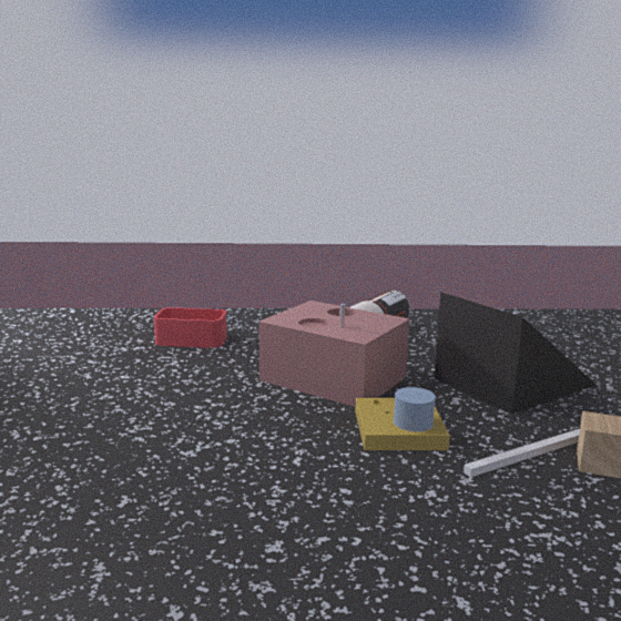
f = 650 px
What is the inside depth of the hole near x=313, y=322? 5 mm
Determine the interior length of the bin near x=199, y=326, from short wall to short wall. 87 mm
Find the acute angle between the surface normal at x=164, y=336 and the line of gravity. 90 degrees
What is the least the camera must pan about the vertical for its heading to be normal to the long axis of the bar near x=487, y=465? 29 degrees
